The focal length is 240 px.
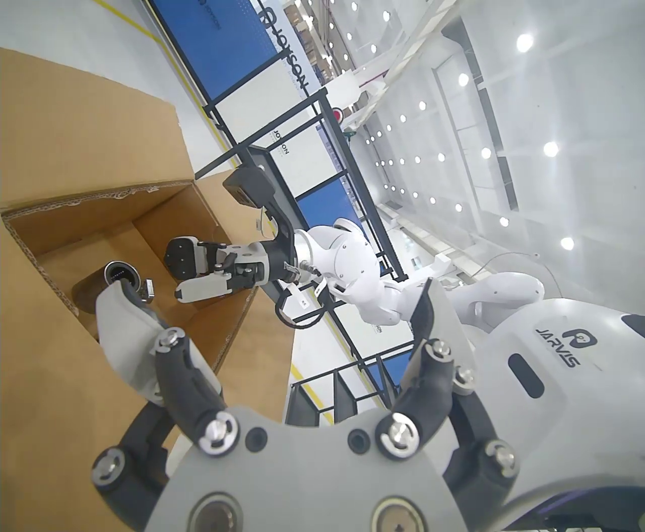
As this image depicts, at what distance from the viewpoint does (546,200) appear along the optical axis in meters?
3.93

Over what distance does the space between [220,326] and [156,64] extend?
288.9 cm

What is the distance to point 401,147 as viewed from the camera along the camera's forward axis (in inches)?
241.35

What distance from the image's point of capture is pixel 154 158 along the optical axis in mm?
309

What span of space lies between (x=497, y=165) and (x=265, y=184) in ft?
19.08

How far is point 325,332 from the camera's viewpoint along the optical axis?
10.391 feet

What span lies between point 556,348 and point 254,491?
0.40 metres

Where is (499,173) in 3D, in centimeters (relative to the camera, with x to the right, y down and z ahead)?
(365.2, -185.3, 441.9)

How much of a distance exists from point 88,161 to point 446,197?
6.91 metres

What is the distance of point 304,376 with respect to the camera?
7.224ft

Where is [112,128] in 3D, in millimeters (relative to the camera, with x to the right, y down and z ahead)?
(-211, -153, 245)

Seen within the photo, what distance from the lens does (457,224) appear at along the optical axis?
605.3 cm

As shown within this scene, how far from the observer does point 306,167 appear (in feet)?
9.42

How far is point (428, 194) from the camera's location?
249.87 inches

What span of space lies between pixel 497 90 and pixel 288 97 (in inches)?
147.06

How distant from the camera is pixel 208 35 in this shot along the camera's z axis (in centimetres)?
239.2

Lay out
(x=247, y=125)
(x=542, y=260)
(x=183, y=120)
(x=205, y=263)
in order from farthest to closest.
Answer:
(x=542, y=260), (x=247, y=125), (x=183, y=120), (x=205, y=263)

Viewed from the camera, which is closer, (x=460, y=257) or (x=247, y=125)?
(x=247, y=125)

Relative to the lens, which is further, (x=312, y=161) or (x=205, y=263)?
(x=312, y=161)

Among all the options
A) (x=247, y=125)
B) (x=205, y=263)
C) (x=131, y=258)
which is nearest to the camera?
(x=205, y=263)

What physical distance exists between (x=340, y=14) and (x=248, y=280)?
6.93 m

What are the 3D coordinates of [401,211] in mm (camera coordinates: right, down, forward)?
(2592, -1623, 6690)

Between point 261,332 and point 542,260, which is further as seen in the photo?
point 542,260
